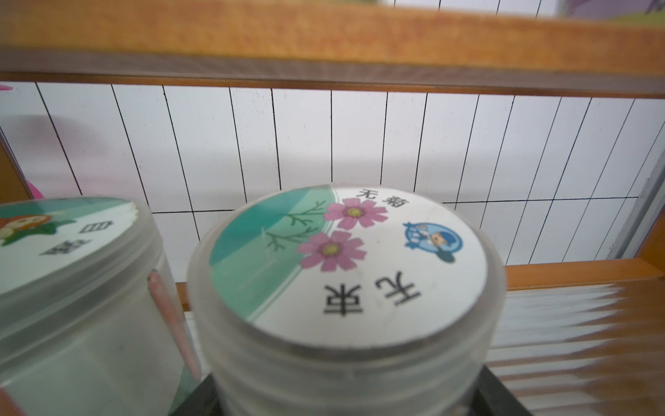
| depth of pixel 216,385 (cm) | 7 |
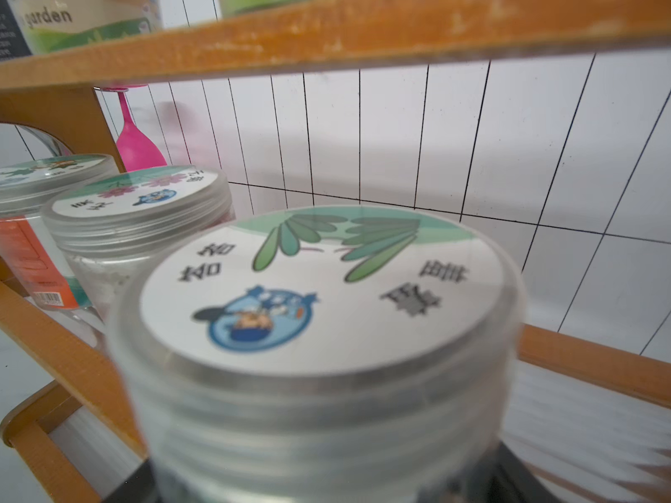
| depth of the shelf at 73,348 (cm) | 17 |
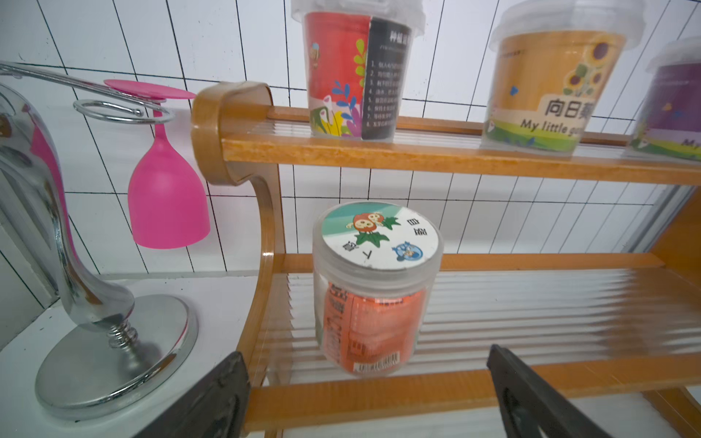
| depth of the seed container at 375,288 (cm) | 13 |
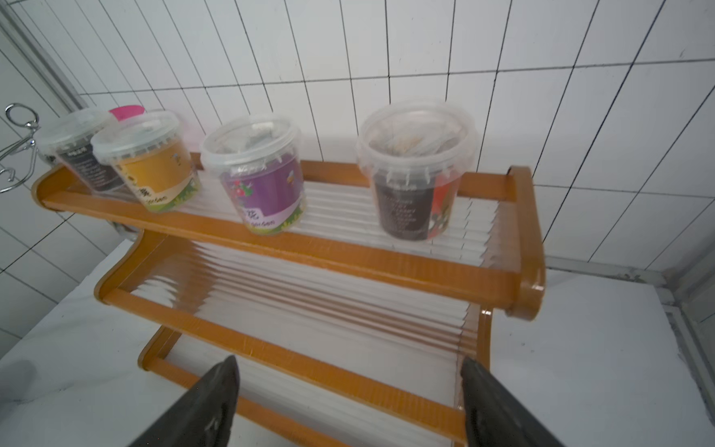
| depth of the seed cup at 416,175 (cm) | 14 |
